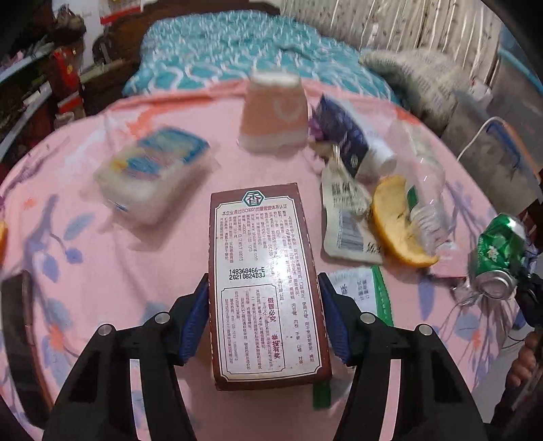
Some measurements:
[INFO] more remote of pixel column 259, row 91 and pixel column 252, row 314: pixel column 259, row 91
[INFO] range to pixel column 398, row 191: 18 centimeters
[INFO] pixel column 387, row 340 camera depth: 6 centimeters
[INFO] pixel column 365, row 304 camera depth: 14 centimeters
[INFO] real distance pixel column 365, row 304 to pixel column 306, row 253: 7 centimeters
[INFO] est. distance pixel column 259, row 91 to pixel column 398, row 191: 17 centimeters
[INFO] pixel column 306, row 253 distance from viewpoint: 11 centimeters
[INFO] camera depth of pixel column 338, row 162: 18 centimeters
